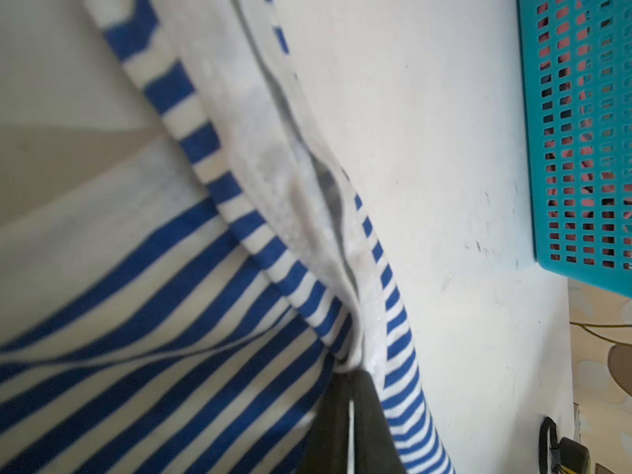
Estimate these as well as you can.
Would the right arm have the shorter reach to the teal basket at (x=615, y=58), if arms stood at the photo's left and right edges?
Yes.
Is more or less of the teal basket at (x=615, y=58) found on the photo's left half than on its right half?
Less.
